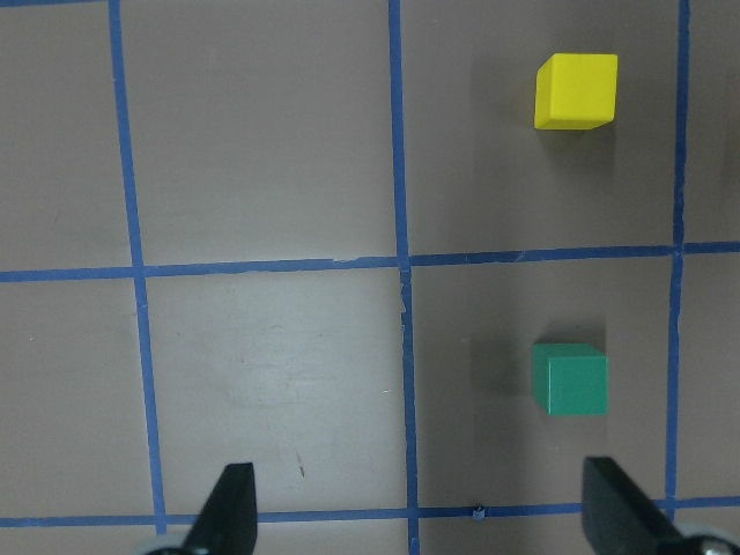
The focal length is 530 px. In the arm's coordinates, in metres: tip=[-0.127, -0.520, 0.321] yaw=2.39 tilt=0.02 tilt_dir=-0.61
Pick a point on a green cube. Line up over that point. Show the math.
Green cube: at (569, 370)
Where the gripper would land: (395, 303)
Gap right in the image ≈ 0.143 m
Gap up in the image ≈ -0.051 m
Image right, in the arm's axes = (cos(yaw), sin(yaw)) = (cos(2.39), sin(2.39)) = (-0.731, 0.683)
Image up, in the arm's axes = (-sin(yaw), cos(yaw)) = (-0.683, -0.731)
Move = gap right × image right + gap up × image up = 0.143 × (-0.731, 0.683) + (-0.051) × (-0.683, -0.731) = (-0.070, 0.135) m
New position = tip + move = (-0.127, -0.520) + (-0.070, 0.135) = (-0.197, -0.385) m
Length of the move = √((-0.070)² + 0.135²) = 0.152 m
Lined up to begin with (within 0.02 m)? 0.152 ≥ 0.02, so no
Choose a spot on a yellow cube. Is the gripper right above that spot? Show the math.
Yellow cube: at (576, 83)
Where the gripper would land: (395, 303)
Gap right in the image ≈ 0.140 m
Gap up in the image ≈ 0.178 m
Image right, in the arm's axes = (cos(yaw), sin(yaw)) = (cos(2.39), sin(2.39)) = (-0.731, 0.683)
Image up, in the arm's axes = (-sin(yaw), cos(yaw)) = (-0.683, -0.731)
Move = gap right × image right + gap up × image up = 0.140 × (-0.731, 0.683) + 0.178 × (-0.683, -0.731) = (-0.224, -0.034) m
New position = tip + move = (-0.127, -0.520) + (-0.224, -0.034) = (-0.351, -0.554) m
Length of the move = √((-0.224)² + (-0.034)²) = 0.227 m
Lined up (within 0.02 m)? 0.227 ≥ 0.02, so no
